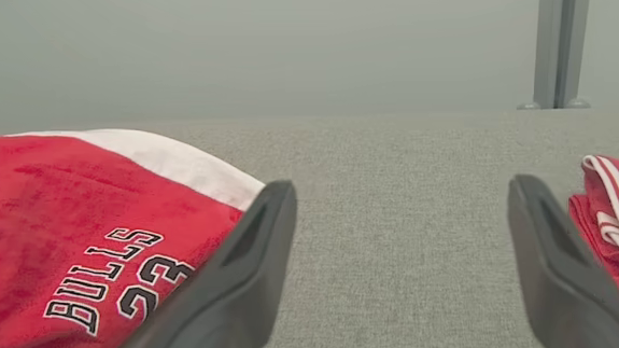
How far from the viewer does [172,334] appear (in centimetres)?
7.6

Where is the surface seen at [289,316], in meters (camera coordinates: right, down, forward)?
(-0.009, 0.070, 0.280)

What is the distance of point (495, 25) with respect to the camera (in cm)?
69.1

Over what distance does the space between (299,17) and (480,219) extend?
19.49 inches

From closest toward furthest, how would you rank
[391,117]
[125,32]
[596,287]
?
1. [596,287]
2. [391,117]
3. [125,32]

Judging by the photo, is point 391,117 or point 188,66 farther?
point 188,66

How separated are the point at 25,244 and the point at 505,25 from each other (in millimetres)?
624

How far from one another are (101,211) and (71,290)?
0.149ft

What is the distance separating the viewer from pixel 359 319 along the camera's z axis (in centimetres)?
27.1

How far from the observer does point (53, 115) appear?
0.89 metres

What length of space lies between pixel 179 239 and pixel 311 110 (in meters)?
0.54

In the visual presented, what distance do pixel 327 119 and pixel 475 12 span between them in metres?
0.34

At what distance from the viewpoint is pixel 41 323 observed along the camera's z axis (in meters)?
0.25

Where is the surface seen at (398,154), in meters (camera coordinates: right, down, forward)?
(0.068, -0.014, 0.402)

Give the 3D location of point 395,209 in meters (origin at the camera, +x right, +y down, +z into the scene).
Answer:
(0.055, 0.023, 0.341)

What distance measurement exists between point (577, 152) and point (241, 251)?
0.35m

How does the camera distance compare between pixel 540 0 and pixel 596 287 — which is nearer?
pixel 596 287

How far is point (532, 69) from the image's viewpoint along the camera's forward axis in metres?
0.72

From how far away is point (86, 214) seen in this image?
0.29 metres

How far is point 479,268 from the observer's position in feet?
0.94

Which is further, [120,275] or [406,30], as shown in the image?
[406,30]

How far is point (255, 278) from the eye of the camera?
8.5cm

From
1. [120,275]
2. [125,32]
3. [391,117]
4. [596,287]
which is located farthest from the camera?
[125,32]
